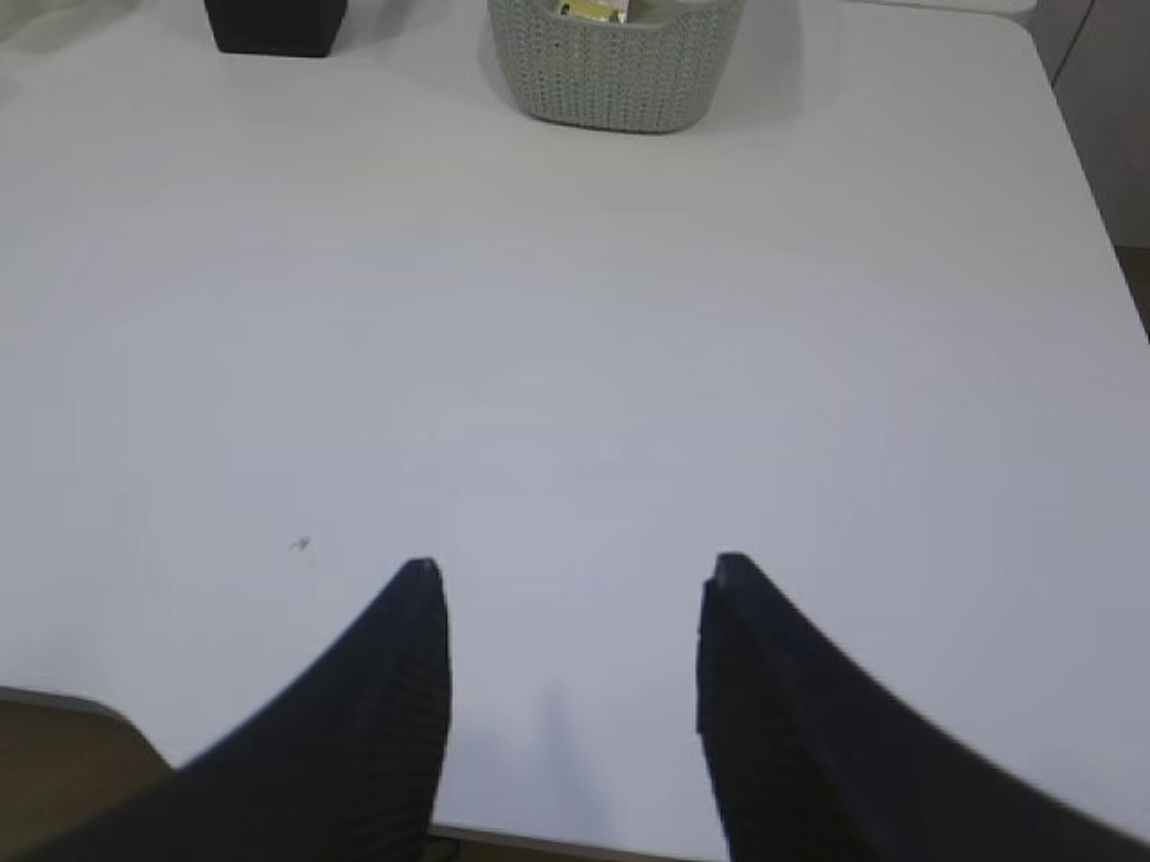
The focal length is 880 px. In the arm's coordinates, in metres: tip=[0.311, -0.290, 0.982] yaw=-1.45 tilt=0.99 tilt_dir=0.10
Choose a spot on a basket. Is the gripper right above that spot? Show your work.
Basket: pixel (644, 72)
Where the gripper would land: (543, 809)
Gap right in the picture ≈ 0.056 m
Gap up in the picture ≈ 0.383 m
Picture right, in the arm's axes = (cos(yaw), sin(yaw)) = (cos(-1.45), sin(-1.45)) = (0.121, -0.993)
Picture up, in the arm's axes = (-sin(yaw), cos(yaw)) = (0.993, 0.121)
Move = gap right × picture right + gap up × picture up = 0.056 × (0.121, -0.993) + 0.383 × (0.993, 0.121) = (0.387, -0.009) m
Goal = tip + move = (0.311, -0.290) + (0.387, -0.009) = (0.698, -0.299) m
Distance to move = √(0.387² + (-0.009)²) = 0.387 m
Lined up (within 0.02 m)? 0.387 ≥ 0.02, so no
